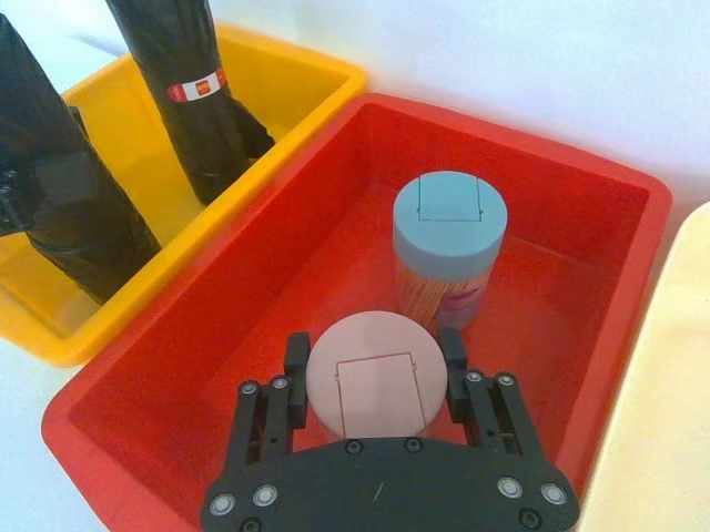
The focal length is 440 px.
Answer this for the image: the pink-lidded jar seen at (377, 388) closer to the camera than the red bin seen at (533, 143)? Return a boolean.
True
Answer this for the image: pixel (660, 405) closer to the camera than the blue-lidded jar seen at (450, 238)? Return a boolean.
False
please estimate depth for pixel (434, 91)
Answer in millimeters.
About 271 millimeters.
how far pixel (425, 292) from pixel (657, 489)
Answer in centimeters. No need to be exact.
About 14 centimeters.
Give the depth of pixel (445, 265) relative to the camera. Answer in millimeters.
About 182 millimeters.
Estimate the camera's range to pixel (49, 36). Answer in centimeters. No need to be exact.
About 48 centimeters.
